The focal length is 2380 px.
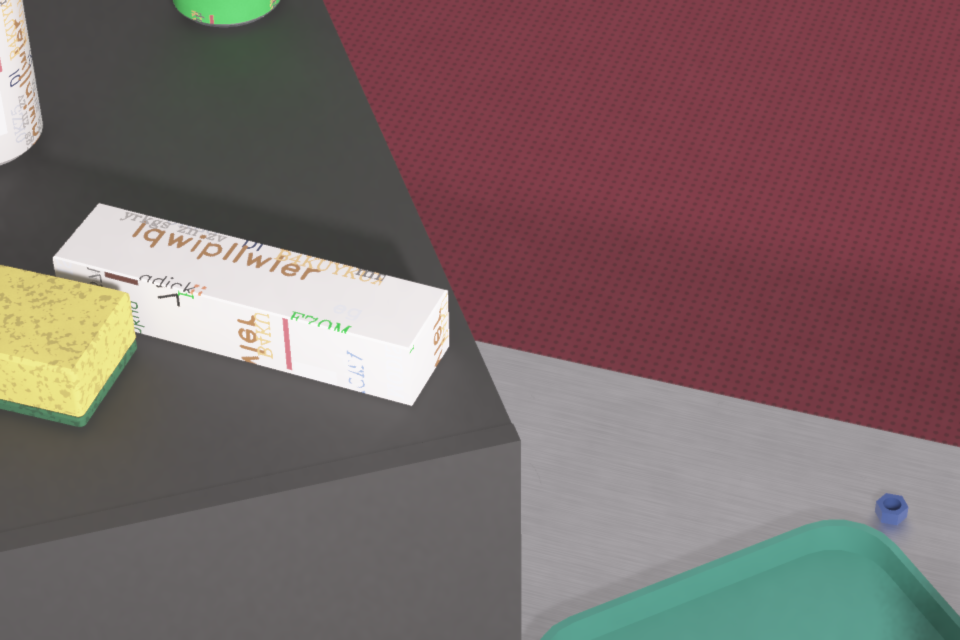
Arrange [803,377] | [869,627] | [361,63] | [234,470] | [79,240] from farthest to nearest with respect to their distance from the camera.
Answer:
[361,63], [803,377], [869,627], [79,240], [234,470]

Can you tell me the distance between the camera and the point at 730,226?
3.17 m

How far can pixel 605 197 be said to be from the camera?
126.62 inches

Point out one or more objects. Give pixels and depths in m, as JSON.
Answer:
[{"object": "box", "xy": [264, 302], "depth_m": 1.171}]

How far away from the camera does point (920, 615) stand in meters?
1.56

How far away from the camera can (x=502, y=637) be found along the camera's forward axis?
1237mm

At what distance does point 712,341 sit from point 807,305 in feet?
0.47

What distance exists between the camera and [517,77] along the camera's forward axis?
343.1 cm

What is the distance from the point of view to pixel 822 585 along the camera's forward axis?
1.59 meters

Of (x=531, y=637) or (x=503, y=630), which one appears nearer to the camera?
(x=503, y=630)

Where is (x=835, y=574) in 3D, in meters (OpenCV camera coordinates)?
(0.238, 0.170, 1.593)

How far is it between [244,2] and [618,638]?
0.48 meters

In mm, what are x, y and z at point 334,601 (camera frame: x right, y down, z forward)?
(-72, 140, 1183)

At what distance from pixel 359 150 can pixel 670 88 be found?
2119 mm

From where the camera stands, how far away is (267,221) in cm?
128.1

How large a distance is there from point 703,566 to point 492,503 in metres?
0.43

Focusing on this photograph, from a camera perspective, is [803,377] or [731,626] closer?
[731,626]

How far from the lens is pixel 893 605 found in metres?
1.57
